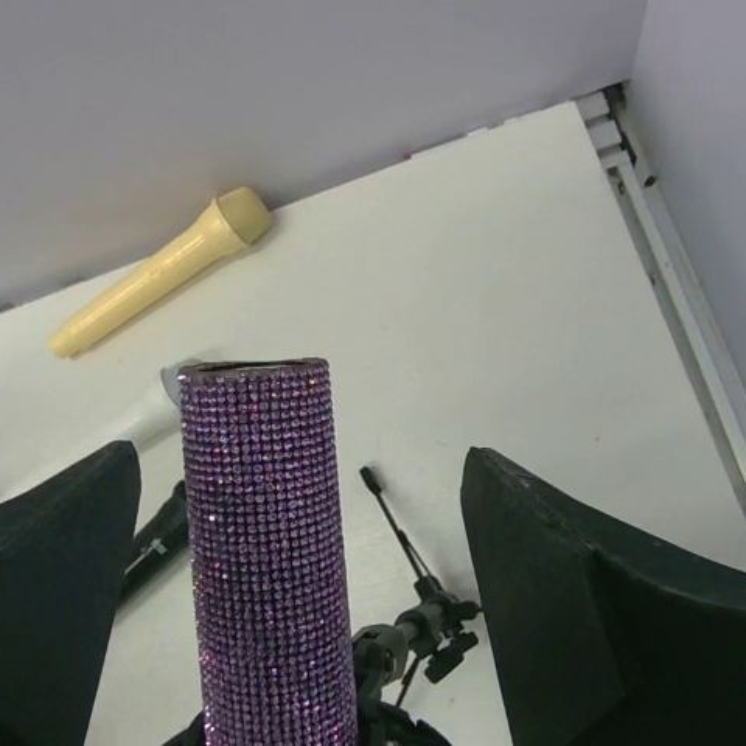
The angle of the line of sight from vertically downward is 19 deg.
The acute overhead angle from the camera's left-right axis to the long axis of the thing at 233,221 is 30 deg.
